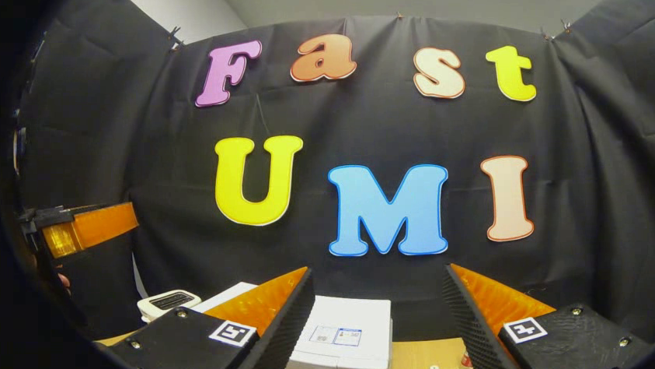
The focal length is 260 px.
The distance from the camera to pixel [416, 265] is 26.2 inches.
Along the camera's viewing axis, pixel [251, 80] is 32.5 inches out.
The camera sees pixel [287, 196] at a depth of 29.2 inches.
